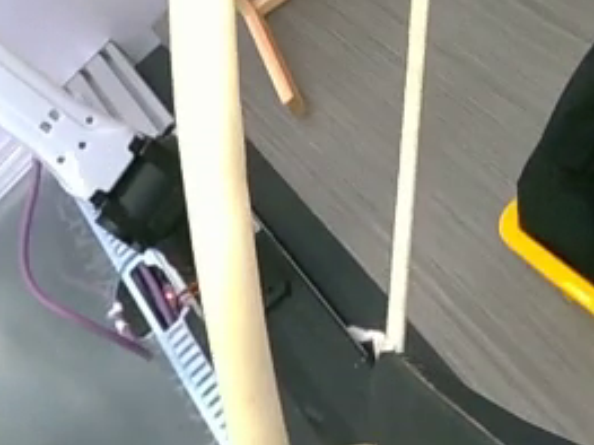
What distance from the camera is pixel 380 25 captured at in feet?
2.558

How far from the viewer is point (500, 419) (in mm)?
106

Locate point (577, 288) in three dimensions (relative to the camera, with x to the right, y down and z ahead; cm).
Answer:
(15.7, 3.8, 53.4)

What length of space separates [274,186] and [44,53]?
1.095 ft

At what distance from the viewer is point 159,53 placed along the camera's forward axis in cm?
93.1

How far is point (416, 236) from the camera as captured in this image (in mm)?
674

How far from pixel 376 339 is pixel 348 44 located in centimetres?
27.1

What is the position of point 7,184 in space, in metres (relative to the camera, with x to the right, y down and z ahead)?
(-0.317, -0.043, 0.937)

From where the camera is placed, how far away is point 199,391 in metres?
0.699

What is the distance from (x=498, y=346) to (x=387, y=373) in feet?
1.597

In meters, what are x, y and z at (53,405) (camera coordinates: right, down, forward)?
(-0.218, 0.164, 0.768)

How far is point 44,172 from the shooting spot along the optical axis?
917mm

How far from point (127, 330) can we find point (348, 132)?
254 millimetres

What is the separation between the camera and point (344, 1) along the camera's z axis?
81.4 centimetres

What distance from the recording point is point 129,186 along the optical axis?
63.9cm

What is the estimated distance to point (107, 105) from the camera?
36.02 inches
